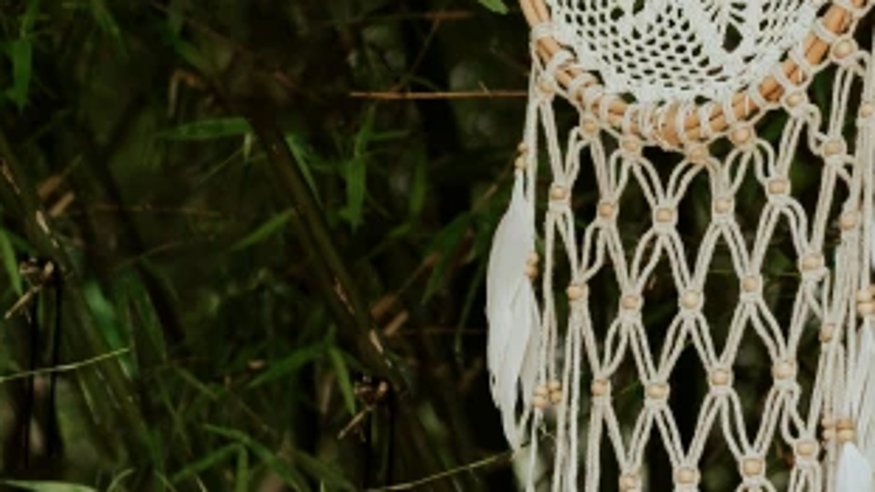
The estimated length of the white feather at column 513, row 310 is 0.16 meters.
The estimated width of the white feather at column 513, row 310 is 0.03 meters.
From the lens, the white feather at column 513, row 310 is about 2.09 meters away.
